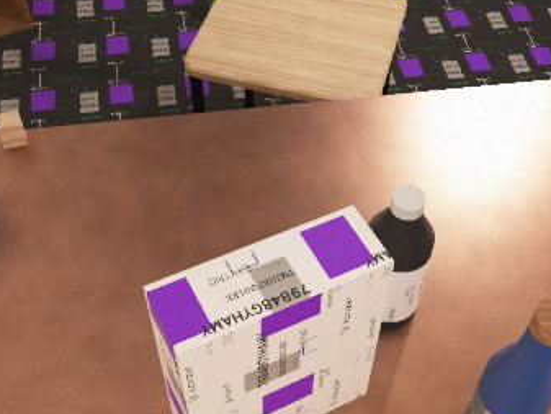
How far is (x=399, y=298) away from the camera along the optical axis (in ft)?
2.443

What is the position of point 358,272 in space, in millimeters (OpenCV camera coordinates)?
(61, 48, 570)

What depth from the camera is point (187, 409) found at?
1.951 ft

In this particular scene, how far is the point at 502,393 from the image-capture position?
58.2 cm

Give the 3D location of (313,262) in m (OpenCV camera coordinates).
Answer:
(0.028, 0.041, 0.575)

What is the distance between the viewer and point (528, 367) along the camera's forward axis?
0.558 meters

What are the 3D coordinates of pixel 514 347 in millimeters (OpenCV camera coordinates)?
(180, 106, 575)

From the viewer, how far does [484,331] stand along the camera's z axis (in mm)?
787

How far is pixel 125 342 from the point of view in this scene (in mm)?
778

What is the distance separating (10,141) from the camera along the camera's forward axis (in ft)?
3.084

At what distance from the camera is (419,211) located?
0.676 m

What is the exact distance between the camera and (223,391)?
59.7cm
